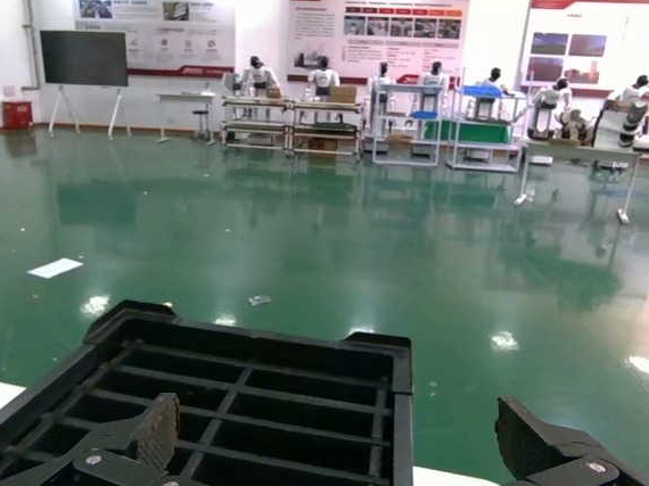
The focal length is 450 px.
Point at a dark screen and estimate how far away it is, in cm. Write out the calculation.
Pixel: (83, 58)
Opposite edges: (43, 57), (127, 59)
Size in the image = √((127 − 43)² + (59 − 57)²) = 84 px
Physical size ≈ 150.7 cm
Depth = focal length × physical size / size in the image = 450 × 150.7 / 84 = 807.3 cm
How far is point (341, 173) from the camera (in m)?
6.045
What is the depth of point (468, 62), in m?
7.020
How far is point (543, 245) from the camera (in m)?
3.656
